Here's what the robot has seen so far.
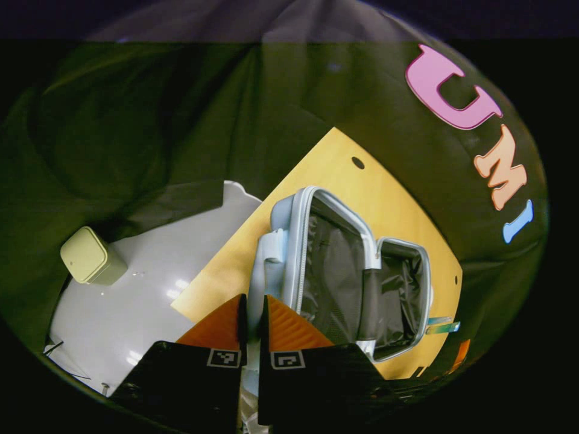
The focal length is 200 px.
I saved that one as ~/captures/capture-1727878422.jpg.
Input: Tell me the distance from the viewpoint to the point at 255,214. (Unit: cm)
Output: From the lens, the point at 255,214 is about 33 cm away.
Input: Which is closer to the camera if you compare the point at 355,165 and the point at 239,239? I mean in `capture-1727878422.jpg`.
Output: Between the point at 239,239 and the point at 355,165, the nearer to the camera turns out to be the point at 239,239.
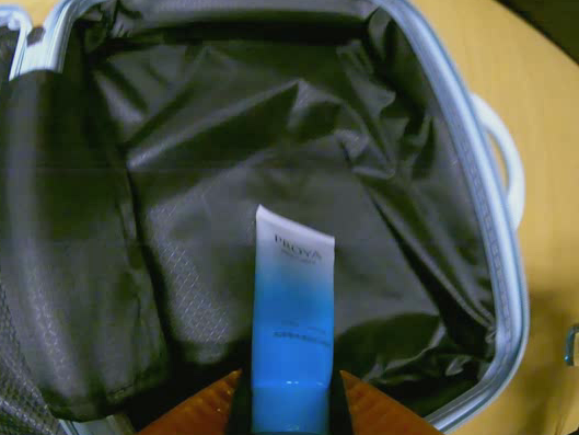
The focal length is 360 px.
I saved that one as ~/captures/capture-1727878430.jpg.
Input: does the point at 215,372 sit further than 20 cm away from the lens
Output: No.
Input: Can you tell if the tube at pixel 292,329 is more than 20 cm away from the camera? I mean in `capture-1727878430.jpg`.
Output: No.
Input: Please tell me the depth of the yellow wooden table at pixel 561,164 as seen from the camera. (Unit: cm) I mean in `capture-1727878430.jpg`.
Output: The yellow wooden table at pixel 561,164 is at a depth of 35 cm.
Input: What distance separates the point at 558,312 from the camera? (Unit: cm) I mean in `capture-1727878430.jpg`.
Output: From where the picture was taken, the point at 558,312 is about 32 cm away.
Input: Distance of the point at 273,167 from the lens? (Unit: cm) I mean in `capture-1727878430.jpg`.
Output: The point at 273,167 has a depth from the camera of 20 cm.
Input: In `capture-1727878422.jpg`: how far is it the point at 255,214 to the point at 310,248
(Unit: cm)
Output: In the real scene, the point at 255,214 and the point at 310,248 are separated by 12 cm, point to point.
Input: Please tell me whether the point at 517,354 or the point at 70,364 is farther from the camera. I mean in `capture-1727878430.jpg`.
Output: Of the point at 517,354 and the point at 70,364, the more remote from the camera is the point at 517,354.
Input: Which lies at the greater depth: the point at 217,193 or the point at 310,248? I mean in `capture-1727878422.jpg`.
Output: From the camera's viewpoint, the farther of the point at 217,193 and the point at 310,248 is the point at 217,193.
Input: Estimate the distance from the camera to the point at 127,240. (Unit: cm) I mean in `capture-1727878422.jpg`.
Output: The range from the camera to the point at 127,240 is 72 cm.
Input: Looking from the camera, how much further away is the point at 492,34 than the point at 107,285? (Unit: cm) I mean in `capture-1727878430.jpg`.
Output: Relative to the point at 107,285, the point at 492,34 is further back by 23 cm.
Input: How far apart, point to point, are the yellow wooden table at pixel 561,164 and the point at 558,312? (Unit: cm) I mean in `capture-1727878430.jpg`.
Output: A straight line from the yellow wooden table at pixel 561,164 to the point at 558,312 would be 21 cm long.
